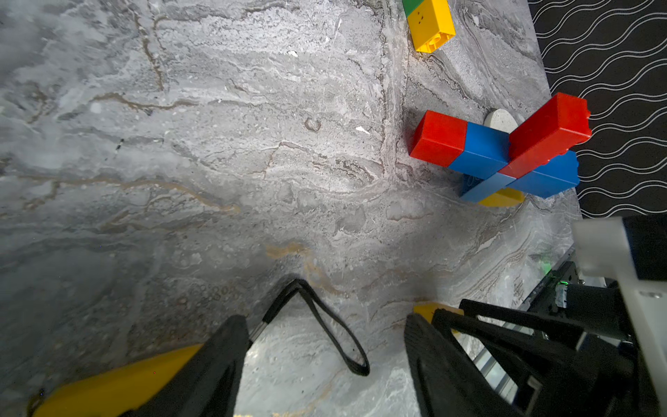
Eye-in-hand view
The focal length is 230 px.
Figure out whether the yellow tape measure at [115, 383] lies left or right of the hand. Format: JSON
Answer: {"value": "left"}
